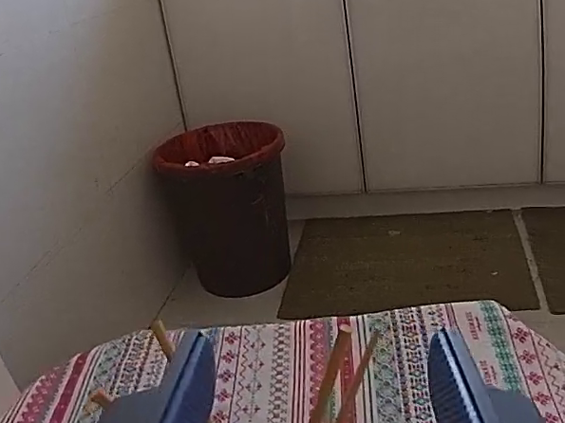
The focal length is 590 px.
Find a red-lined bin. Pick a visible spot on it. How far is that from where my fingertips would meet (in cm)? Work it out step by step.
Where the fingertips would meet: at (327, 362), depth ≈ 12.9 cm
Red-lined bin: at (223, 206), depth ≈ 108.3 cm
Ahead = object depth - fingertip depth = 108.3 - 12.9 = 95.4 cm
Right of the fingertips ≈ -18.7 cm
Down from the fingertips ≈ -2.7 cm
Total distance = sqrt(ahead^2 + right^2 + down^2) = sqrt(95.4^2 + (-18.7)^2 + (-2.7)^2) = 97.3 cm
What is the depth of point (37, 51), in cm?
77.3
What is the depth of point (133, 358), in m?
0.63
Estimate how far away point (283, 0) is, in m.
1.15
